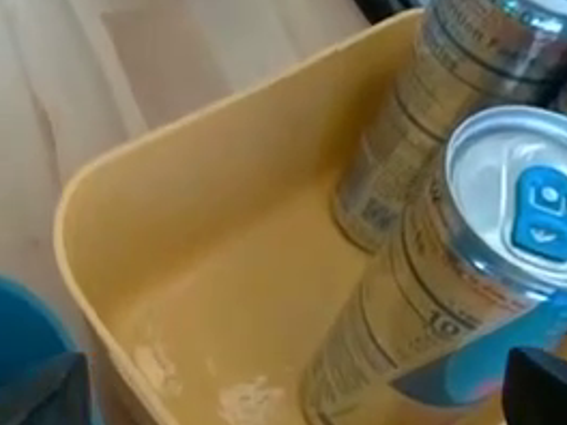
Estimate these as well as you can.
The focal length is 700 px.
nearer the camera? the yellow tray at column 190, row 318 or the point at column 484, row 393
the point at column 484, row 393
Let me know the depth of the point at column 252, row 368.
27 cm
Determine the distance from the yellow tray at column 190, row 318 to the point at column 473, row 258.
14 cm
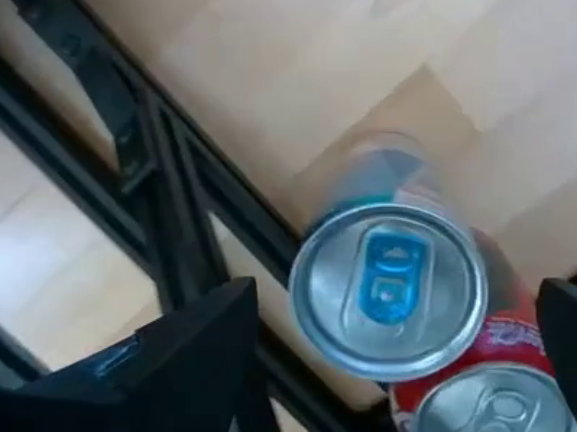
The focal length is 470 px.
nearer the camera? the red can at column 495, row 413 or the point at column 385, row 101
the red can at column 495, row 413
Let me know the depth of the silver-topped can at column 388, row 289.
13 cm
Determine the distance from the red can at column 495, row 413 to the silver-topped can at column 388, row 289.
6 cm
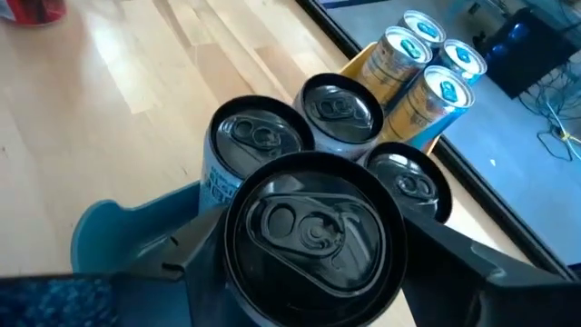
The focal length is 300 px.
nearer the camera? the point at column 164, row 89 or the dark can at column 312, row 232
the dark can at column 312, row 232
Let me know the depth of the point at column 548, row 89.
242 cm
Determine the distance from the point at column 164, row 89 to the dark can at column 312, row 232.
32 cm
